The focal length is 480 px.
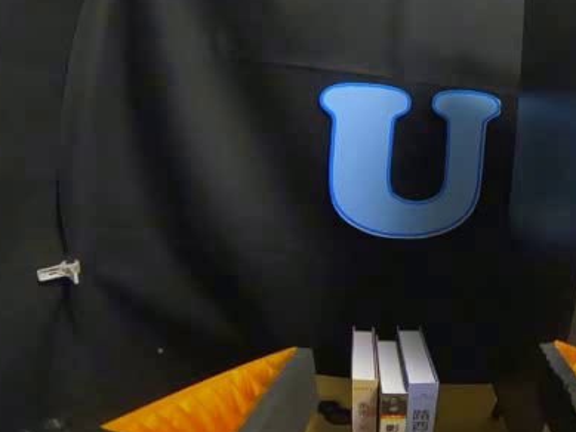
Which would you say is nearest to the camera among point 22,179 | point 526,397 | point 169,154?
point 526,397

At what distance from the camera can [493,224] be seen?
785mm

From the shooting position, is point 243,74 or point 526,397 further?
point 243,74

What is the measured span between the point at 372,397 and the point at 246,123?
54.9cm

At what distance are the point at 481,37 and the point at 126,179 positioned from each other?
71.1cm

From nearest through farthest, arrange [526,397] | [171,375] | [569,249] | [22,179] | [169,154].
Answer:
[569,249]
[526,397]
[22,179]
[169,154]
[171,375]

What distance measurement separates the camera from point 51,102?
0.730m

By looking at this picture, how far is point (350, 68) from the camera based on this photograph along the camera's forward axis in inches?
30.86

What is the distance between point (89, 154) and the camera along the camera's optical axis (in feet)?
2.667

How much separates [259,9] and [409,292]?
2.107 ft

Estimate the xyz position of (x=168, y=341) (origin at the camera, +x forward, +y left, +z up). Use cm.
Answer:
(96.3, 26.6, -30.4)

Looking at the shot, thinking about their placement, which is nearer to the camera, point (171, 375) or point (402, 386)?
point (402, 386)

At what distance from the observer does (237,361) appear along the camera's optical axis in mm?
978

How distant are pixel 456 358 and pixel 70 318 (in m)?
0.754

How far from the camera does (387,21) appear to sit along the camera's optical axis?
2.469 ft

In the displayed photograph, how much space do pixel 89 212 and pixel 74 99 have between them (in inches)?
8.97

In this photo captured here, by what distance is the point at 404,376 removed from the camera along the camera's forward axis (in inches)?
20.42

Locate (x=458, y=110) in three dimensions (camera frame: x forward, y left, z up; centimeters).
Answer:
(75.5, -29.1, 20.5)

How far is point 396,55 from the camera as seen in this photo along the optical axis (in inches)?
30.05

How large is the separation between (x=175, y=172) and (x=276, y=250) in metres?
0.242

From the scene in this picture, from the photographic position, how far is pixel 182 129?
818mm

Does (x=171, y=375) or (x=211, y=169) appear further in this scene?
(x=171, y=375)

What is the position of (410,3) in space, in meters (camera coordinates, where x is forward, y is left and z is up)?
(0.738, -0.205, 0.427)
